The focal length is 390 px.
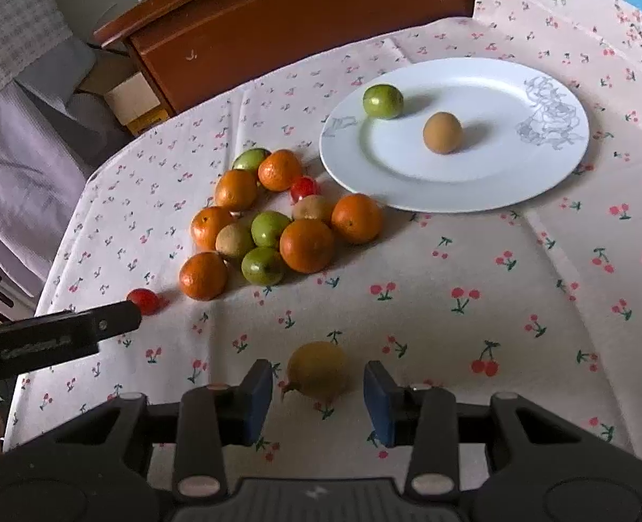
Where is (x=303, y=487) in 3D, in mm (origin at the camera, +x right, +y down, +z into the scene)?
(-3, 35, 55)

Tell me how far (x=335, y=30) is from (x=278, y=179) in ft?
0.87

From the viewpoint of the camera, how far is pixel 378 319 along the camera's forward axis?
0.20 m

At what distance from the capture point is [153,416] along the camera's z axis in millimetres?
82

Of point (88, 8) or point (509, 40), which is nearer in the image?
point (509, 40)

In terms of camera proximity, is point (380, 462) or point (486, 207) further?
point (486, 207)

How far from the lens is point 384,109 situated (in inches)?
11.59

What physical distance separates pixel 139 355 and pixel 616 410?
0.27 metres

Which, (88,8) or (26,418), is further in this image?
(88,8)

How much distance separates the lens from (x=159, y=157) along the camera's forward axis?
0.43 meters

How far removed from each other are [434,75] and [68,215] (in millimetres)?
637

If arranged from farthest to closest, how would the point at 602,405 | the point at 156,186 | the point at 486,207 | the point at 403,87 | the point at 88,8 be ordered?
the point at 88,8, the point at 156,186, the point at 403,87, the point at 486,207, the point at 602,405

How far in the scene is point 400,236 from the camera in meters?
0.23

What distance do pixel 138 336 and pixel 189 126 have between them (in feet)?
0.97

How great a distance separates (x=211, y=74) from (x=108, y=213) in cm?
21.6

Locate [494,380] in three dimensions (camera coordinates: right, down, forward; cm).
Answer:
(7.7, 5.2, 15.8)

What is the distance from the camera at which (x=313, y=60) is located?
437 millimetres

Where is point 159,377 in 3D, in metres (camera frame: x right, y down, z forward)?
(-0.100, 0.072, 0.225)

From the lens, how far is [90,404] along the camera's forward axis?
229 millimetres

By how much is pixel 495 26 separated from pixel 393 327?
0.39 m

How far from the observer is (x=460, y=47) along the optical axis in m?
0.36

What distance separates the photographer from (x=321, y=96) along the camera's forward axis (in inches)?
14.92

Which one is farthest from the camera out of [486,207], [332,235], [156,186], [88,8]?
[88,8]
